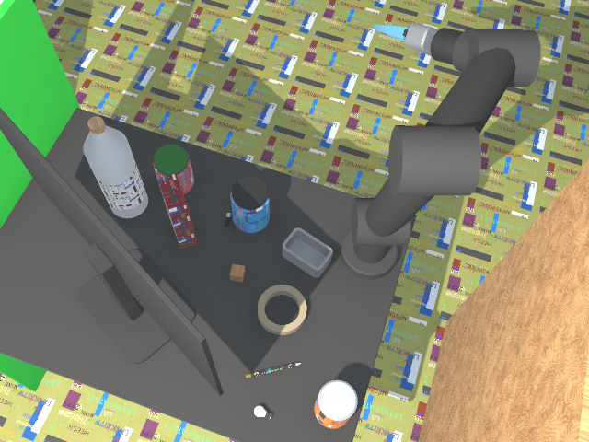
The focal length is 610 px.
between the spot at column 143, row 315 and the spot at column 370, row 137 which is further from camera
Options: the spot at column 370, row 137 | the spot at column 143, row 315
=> the spot at column 370, row 137
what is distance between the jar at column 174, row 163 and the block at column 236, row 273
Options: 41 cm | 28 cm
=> 28 cm
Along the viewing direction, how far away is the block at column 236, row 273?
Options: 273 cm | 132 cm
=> 132 cm
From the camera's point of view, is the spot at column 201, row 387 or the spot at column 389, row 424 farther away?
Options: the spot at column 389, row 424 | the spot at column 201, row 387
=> the spot at column 389, row 424
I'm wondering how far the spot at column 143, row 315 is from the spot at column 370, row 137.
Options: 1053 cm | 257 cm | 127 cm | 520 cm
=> 127 cm
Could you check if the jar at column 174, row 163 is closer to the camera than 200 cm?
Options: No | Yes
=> Yes
